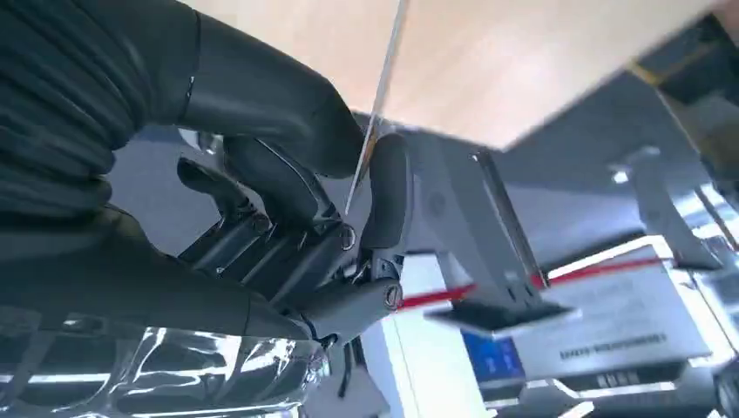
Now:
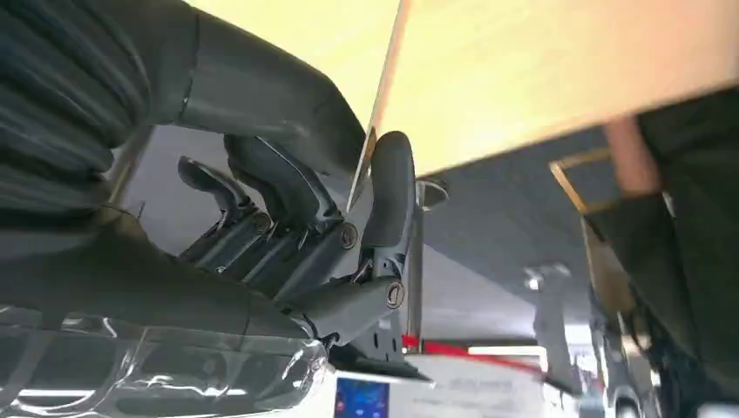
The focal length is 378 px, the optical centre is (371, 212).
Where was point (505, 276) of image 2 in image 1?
[590, 181]
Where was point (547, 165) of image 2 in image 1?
hidden
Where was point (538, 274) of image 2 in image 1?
[625, 166]
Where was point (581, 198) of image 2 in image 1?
[653, 73]
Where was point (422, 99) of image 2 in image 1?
[528, 62]
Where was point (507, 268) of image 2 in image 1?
[589, 173]
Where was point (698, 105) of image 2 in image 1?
out of view
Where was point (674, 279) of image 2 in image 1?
out of view
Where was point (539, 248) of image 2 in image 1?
[619, 140]
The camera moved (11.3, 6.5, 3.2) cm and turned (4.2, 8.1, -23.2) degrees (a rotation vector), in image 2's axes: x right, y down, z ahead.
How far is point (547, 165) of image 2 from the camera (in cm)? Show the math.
Same point in image 1: hidden, so can't triangulate
Depth by eye ~ 185.8 cm
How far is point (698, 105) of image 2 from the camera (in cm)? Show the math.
Same point in image 1: out of view, so can't triangulate
Depth by eye ~ 59.5 cm
